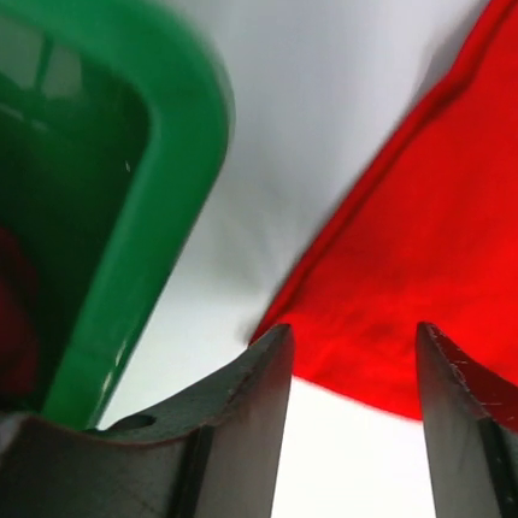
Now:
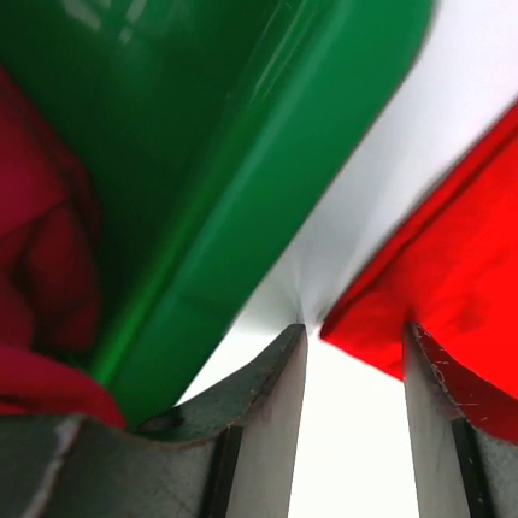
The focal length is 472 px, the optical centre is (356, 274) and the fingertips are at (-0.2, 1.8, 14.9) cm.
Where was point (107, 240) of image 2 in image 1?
[44, 295]
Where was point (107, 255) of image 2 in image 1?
[46, 308]
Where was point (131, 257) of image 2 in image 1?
[68, 307]
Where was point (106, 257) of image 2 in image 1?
[45, 309]
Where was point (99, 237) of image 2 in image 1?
[36, 294]
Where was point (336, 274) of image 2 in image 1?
[253, 299]
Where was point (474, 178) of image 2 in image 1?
[359, 207]
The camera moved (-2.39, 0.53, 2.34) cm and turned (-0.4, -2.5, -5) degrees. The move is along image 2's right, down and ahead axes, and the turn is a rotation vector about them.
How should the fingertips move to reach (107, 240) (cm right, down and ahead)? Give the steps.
Same point in image 1: (44, 295)
Lens distortion: small, but the point shifts too little to triangulate reliably
Depth ≈ 13.0 cm
Right of the camera = (x − centre x) × depth / focal length = (107 − 356) × 13.0 / 472 = -6.9 cm
Down from the camera = (y − centre y) × depth / focal length = (240 − 274) × 13.0 / 472 = -0.9 cm
Offset = (right, down, depth) − fingertips = (-6.9, -0.9, 13.0) − (-0.2, 1.8, 14.9) = (-6.7, -2.7, -1.9) cm
Would closing now pinch that exact spot? no
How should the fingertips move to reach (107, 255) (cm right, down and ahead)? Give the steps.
Same point in image 1: (46, 308)
Lens distortion: small, but the point shifts too little to triangulate reliably
Depth ≈ 13.2 cm
Right of the camera = (x − centre x) × depth / focal length = (107 − 356) × 13.2 / 472 = -7.0 cm
Down from the camera = (y − centre y) × depth / focal length = (255 − 274) × 13.2 / 472 = -0.5 cm
Offset = (right, down, depth) − fingertips = (-7.0, -0.5, 13.2) − (-0.2, 1.8, 14.9) = (-6.8, -2.3, -1.7) cm
Would closing now pinch that exact spot? no
